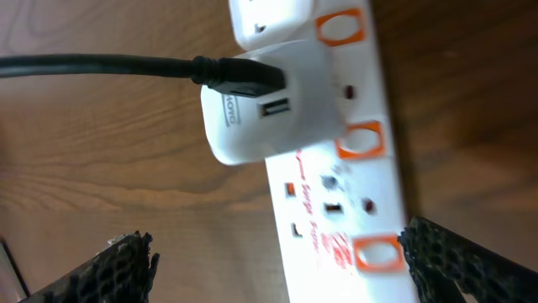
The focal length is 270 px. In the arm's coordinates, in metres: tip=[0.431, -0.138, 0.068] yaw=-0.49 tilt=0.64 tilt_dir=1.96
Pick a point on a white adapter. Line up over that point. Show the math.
White adapter: at (262, 126)
Spot straight below the gripper: (322, 212)
Gap right in the image ≈ -0.014 m
Gap up in the image ≈ 0.043 m
Image right, in the arm's axes = (cos(yaw), sin(yaw)) = (cos(-0.49), sin(-0.49)) = (0.882, -0.471)
Image up, in the arm's axes = (-sin(yaw), cos(yaw)) = (0.471, 0.882)
Move = gap right × image right + gap up × image up = -0.014 × (0.882, -0.471) + 0.043 × (0.471, 0.882) = (0.008, 0.045) m
Goal = tip + move = (0.431, -0.138) + (0.008, 0.045) = (0.439, -0.093) m
Distance to move = √(0.008² + 0.045²) = 0.046 m
Lined up to begin with (within 0.02 m)? 0.046 ≥ 0.02, so no
